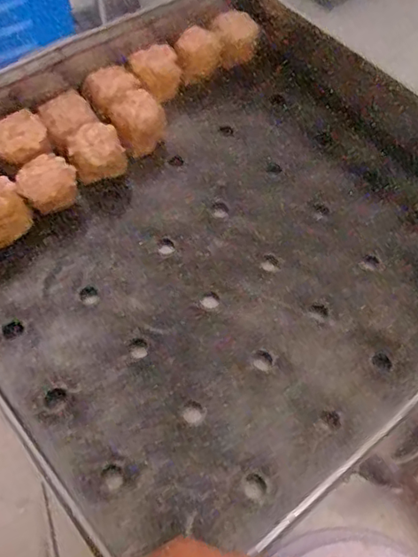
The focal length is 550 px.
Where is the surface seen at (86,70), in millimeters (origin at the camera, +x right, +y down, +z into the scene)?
(-111, -190, 499)

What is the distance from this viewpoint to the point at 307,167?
0.518m

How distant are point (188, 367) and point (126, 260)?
109 mm

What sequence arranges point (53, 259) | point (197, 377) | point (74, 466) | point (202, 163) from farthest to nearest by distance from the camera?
point (202, 163) > point (53, 259) > point (197, 377) > point (74, 466)

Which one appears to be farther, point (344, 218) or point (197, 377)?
point (344, 218)

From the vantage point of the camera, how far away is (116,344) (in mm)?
431

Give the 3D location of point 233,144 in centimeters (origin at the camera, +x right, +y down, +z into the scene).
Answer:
(2.4, -13.3, 54.1)

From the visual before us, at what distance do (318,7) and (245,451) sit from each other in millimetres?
2162

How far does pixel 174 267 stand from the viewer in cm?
47.1

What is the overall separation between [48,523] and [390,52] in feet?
6.891

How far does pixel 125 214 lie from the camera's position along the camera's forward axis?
1.627 ft

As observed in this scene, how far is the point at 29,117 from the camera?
461 millimetres

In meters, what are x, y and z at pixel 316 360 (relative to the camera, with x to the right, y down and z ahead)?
(0.082, 0.062, 0.422)

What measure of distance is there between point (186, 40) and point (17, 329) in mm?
317

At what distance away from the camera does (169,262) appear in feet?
1.552

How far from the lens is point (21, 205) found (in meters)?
0.447

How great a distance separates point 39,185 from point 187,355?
0.178 metres

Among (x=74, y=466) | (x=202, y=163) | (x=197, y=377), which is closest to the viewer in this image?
(x=74, y=466)

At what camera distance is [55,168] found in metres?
0.455

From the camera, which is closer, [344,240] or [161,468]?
[161,468]

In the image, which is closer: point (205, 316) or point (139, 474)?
point (139, 474)

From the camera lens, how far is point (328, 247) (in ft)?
1.571

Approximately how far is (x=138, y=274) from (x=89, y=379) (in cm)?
9.9
